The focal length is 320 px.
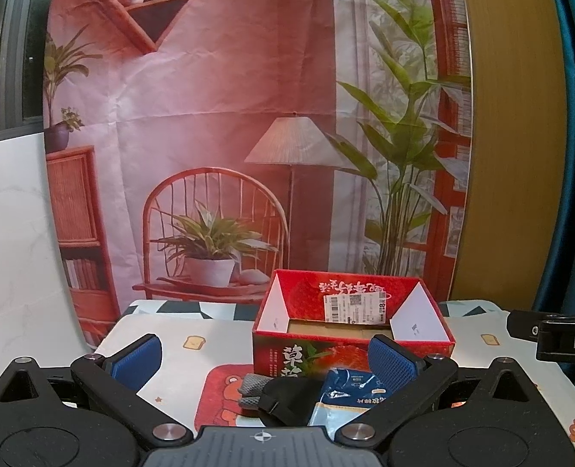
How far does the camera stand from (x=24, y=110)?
884 mm

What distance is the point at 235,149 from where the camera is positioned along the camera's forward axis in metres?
0.789

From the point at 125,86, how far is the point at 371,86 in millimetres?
641

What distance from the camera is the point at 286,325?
647 mm

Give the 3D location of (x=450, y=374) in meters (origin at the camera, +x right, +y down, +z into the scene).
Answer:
(0.049, 0.040, 0.080)

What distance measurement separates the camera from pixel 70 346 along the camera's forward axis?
1.058m

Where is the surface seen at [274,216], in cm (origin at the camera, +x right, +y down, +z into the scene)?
(-3.3, -4.4, 84.6)

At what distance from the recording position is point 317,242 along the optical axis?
2.854 ft

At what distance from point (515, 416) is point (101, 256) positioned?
1029mm

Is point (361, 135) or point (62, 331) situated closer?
point (361, 135)

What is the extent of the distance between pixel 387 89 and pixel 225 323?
0.697 metres

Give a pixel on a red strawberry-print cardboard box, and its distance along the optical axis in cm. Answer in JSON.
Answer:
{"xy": [304, 345], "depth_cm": 44.1}

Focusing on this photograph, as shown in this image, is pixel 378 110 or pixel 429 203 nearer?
pixel 378 110

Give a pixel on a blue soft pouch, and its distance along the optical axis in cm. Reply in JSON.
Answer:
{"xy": [351, 394], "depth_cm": 37.7}

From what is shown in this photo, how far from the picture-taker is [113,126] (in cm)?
75.8

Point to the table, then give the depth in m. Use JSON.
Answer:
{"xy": [205, 337], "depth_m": 0.642}

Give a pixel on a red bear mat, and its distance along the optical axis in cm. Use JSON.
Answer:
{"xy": [223, 394], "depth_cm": 48.2}

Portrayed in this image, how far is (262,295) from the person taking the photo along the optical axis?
3.008ft

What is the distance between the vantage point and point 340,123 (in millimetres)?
768

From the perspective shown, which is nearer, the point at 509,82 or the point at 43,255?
the point at 509,82

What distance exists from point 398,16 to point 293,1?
27.5cm
